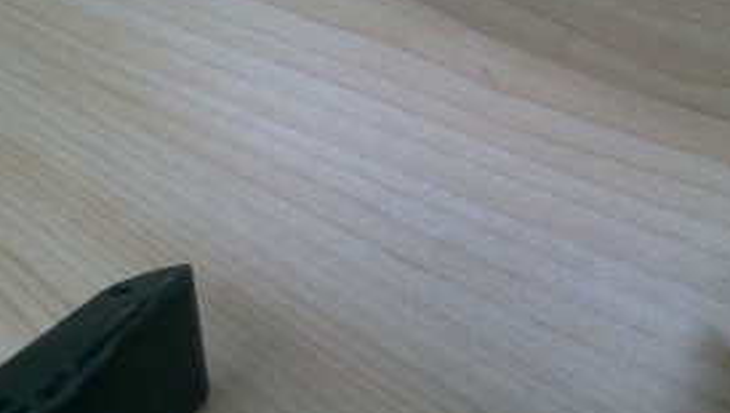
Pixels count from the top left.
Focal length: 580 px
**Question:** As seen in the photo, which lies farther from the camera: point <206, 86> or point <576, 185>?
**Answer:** Point <206, 86> lies farther out.

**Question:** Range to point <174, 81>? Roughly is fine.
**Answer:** Estimated at 0.13 metres.

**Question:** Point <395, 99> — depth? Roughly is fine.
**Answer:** Close to 0.12 metres.

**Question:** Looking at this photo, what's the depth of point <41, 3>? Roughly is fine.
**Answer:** I'd estimate 0.15 metres.

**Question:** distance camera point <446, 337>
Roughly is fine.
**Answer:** It's 0.10 metres away.

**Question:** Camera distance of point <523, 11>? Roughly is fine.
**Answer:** Close to 0.13 metres.

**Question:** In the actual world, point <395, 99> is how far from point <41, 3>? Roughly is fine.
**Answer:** About 0.09 metres apart.

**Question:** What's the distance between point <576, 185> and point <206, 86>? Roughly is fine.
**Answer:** Estimated: 0.08 metres.

